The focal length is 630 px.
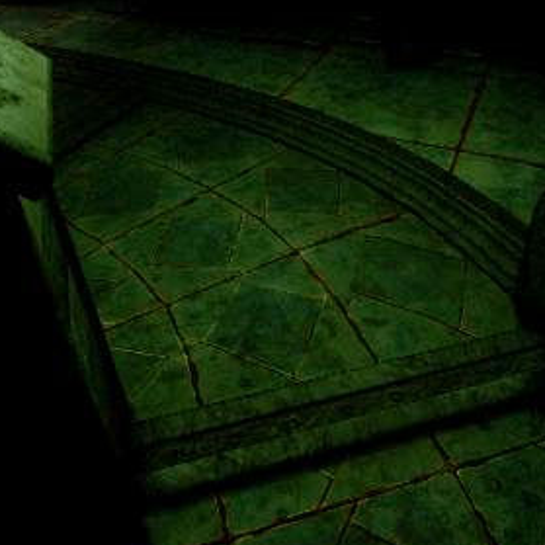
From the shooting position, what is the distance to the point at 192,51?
25.8 ft

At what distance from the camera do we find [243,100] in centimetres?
672

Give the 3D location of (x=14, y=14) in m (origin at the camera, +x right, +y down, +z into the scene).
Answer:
(-4.00, -4.01, 9.24)

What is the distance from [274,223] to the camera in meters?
5.30

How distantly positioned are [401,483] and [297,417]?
65 centimetres

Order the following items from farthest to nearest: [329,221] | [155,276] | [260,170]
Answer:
[260,170]
[329,221]
[155,276]

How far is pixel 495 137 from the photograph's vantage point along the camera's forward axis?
587 centimetres

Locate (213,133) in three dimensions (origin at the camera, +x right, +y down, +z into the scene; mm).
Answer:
(-629, -1520, 6596)

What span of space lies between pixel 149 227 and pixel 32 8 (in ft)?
20.7

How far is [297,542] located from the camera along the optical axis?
332 centimetres

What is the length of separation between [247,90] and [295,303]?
3205 millimetres

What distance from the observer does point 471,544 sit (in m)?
3.28

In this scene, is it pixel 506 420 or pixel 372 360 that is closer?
pixel 506 420

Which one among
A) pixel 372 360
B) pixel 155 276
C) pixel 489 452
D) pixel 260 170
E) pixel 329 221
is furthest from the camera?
pixel 260 170

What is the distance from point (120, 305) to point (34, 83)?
2.51 m

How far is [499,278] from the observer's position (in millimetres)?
4638

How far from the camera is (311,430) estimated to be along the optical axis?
12.1 ft

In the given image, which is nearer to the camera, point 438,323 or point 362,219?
point 438,323

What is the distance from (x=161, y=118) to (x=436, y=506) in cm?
499

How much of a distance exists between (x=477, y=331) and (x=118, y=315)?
2442 millimetres

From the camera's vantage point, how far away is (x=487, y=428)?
374 cm

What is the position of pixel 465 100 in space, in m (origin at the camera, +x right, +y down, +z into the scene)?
(2.13, -1.90, 6.56)
